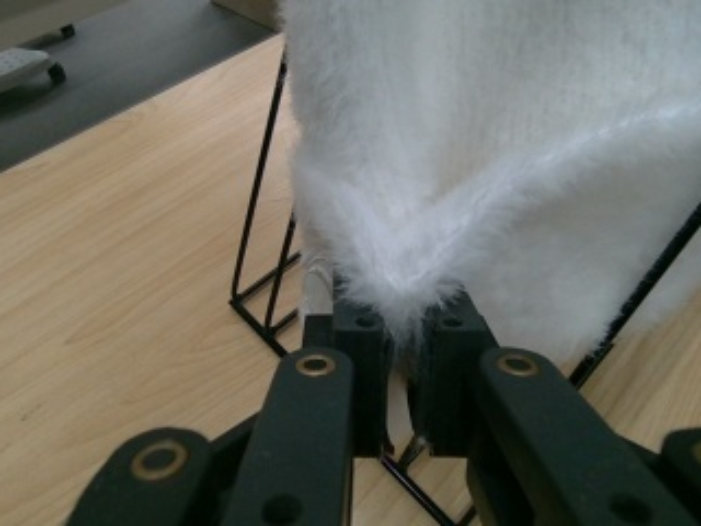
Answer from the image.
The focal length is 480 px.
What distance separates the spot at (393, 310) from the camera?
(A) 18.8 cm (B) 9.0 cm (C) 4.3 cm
B
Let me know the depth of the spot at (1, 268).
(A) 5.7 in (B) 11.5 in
B
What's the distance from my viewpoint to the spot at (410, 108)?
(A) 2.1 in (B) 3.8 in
B
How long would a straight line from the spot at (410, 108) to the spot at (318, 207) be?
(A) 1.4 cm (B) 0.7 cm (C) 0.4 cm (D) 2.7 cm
D
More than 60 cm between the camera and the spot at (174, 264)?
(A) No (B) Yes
A
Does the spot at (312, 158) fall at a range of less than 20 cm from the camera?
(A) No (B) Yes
B
